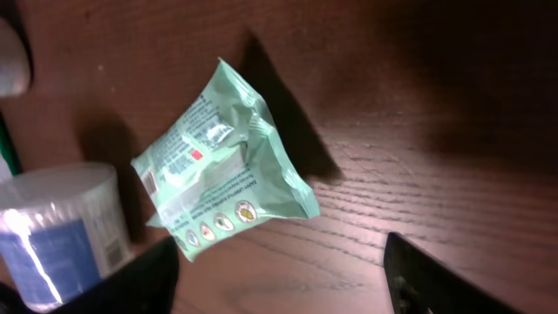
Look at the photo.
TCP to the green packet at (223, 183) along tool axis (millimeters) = 53
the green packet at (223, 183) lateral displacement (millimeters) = left: 27
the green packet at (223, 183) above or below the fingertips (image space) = above
